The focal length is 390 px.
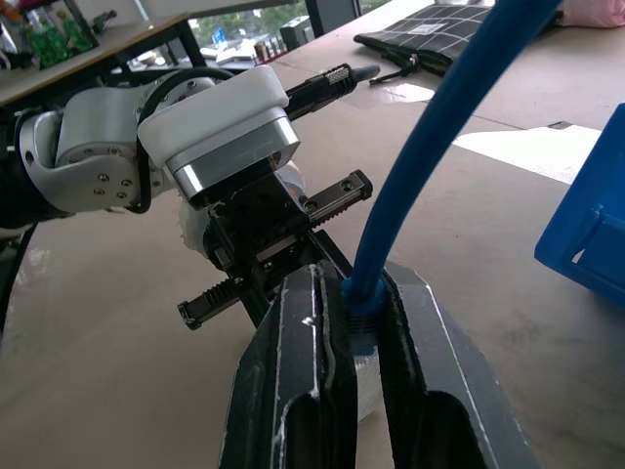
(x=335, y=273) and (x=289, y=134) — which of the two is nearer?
(x=335, y=273)

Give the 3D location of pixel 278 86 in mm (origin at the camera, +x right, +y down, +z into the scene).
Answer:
(-10, -49, 125)

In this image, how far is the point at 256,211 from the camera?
15.9cm

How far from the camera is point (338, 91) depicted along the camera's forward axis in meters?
0.146

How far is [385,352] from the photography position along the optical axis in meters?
0.073

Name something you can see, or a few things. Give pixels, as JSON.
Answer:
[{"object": "blue cable", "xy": [430, 147]}]

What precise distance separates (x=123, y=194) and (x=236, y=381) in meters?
0.181

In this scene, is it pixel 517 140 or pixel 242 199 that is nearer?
pixel 242 199

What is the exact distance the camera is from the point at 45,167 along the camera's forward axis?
0.632 ft

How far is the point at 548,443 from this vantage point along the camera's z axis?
0.433ft

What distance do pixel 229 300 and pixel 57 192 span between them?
11.0 cm

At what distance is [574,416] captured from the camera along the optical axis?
0.443 feet

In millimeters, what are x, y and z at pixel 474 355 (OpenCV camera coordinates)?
(28, 20, 64)

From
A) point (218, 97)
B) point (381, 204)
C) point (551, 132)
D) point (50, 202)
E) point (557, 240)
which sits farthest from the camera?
point (551, 132)

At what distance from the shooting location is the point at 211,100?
0.117m

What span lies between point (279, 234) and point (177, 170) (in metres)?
0.055

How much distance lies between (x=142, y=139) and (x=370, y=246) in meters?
0.088

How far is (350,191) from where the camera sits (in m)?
0.182
